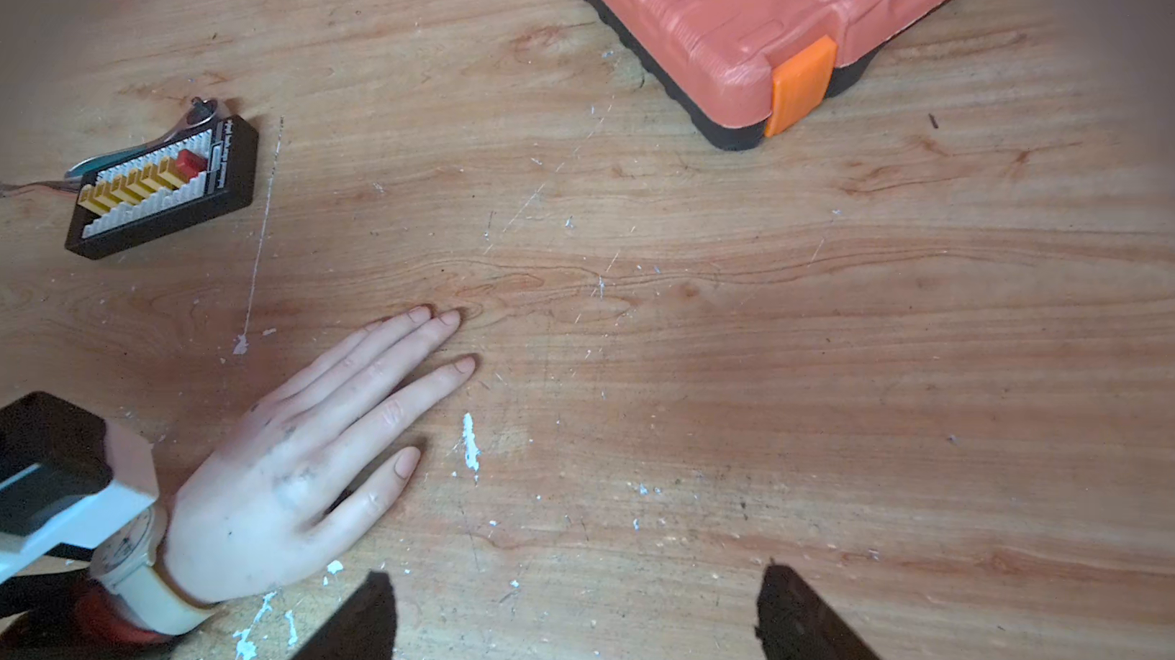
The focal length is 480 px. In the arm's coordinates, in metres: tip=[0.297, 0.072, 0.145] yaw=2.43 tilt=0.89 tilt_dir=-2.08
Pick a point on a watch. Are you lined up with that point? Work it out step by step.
Watch: pixel (126, 548)
Where the gripper would land if lowered straight down: (651, 565)
Error right in the picture ≈ -0.232 m
Error up in the picture ≈ 0.004 m
Picture right, in the arm's axes = (cos(yaw), sin(yaw)) = (cos(2.43), sin(2.43)) = (-0.757, 0.653)
Picture up, in the arm's axes = (-sin(yaw), cos(yaw)) = (-0.653, -0.757)
Move = error right · picture right + error up · picture up = -0.232 · (-0.757, 0.653) + 0.004 · (-0.653, -0.757) = (0.173, -0.155) m
Goal = tip + move = (0.297, 0.072) + (0.173, -0.155) = (0.470, -0.083) m
Distance to move = √(0.173² + (-0.155)²) = 0.232 m
Lined up (within 0.02 m)? 0.232 ≥ 0.02, so no
